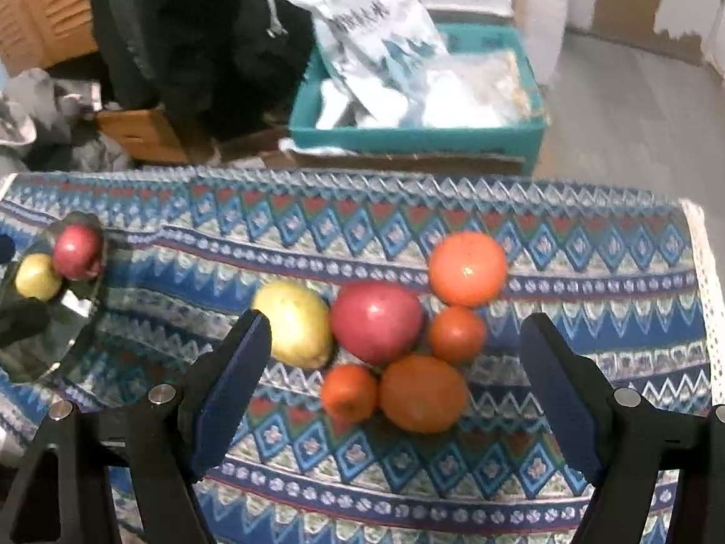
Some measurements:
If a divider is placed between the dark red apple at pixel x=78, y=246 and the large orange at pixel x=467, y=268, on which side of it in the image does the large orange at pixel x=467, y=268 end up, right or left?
right

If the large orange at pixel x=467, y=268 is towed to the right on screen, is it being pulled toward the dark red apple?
no

